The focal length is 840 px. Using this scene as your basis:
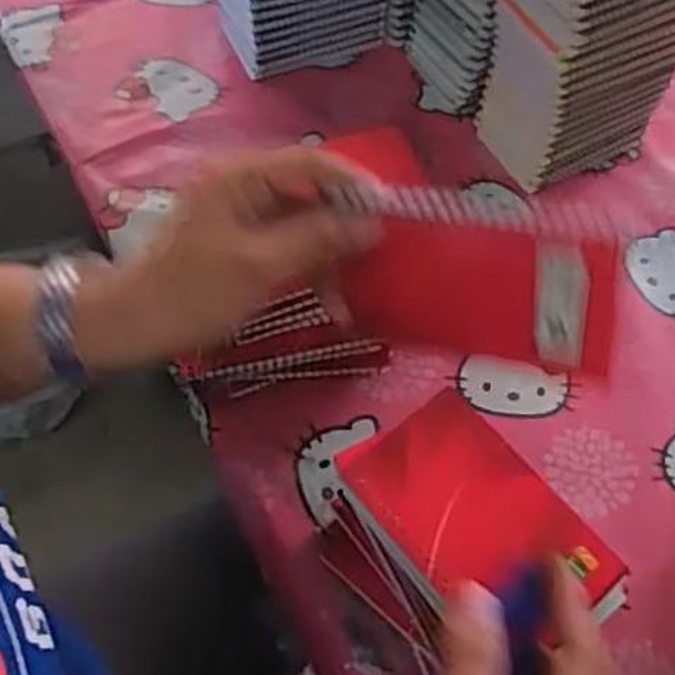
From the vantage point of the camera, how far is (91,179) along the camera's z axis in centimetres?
68.8

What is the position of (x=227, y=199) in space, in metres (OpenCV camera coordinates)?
(-0.048, -0.061, 0.366)

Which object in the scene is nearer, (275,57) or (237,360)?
(237,360)

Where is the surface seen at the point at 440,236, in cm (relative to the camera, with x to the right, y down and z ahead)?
(4.5, -4.5, 36.3)

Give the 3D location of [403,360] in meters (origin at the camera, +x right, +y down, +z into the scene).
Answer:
(0.049, 0.017, 0.614)

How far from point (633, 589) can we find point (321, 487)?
211mm

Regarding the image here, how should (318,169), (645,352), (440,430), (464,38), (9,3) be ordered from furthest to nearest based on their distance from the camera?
(9,3)
(464,38)
(645,352)
(440,430)
(318,169)

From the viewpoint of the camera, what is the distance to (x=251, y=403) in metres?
0.588

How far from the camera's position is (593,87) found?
625 millimetres

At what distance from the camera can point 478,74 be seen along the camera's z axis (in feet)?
2.326

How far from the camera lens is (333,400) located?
0.598 m

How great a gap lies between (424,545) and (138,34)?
57.0 cm

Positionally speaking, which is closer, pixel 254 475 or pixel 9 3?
pixel 254 475

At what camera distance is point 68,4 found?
78.9 centimetres

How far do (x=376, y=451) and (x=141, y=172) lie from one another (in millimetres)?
361

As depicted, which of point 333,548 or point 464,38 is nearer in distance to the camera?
point 333,548

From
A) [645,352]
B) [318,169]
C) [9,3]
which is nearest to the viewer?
[318,169]

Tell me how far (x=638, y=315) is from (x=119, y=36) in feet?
1.723

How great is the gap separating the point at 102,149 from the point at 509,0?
356mm

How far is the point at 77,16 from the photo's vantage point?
77.7 cm

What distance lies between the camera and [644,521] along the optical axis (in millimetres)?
565

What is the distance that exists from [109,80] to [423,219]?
0.487 m

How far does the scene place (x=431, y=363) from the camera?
2.026 feet
